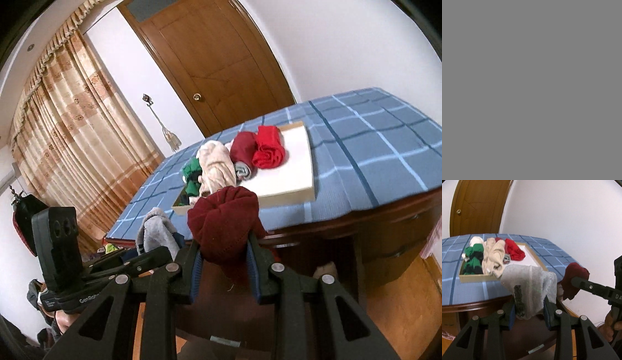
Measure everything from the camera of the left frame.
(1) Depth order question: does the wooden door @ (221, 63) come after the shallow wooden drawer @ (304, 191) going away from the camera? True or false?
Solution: true
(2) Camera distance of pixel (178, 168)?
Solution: That's 67.3 cm.
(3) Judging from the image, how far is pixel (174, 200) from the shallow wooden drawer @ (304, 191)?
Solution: 35.7 cm or so.
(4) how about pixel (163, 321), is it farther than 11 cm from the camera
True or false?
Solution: false
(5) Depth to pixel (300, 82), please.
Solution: Looks like 109.4 cm.
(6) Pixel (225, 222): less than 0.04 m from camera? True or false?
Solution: false
